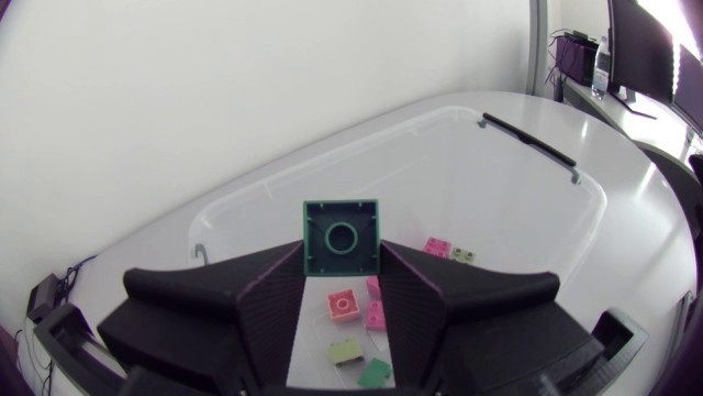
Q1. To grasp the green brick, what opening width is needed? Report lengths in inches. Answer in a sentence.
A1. To fit around the green brick, the fingers should spread 1.2 inches.

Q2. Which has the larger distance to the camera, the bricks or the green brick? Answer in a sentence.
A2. Of the bricks and the green brick, the more remote from the camera is the bricks.

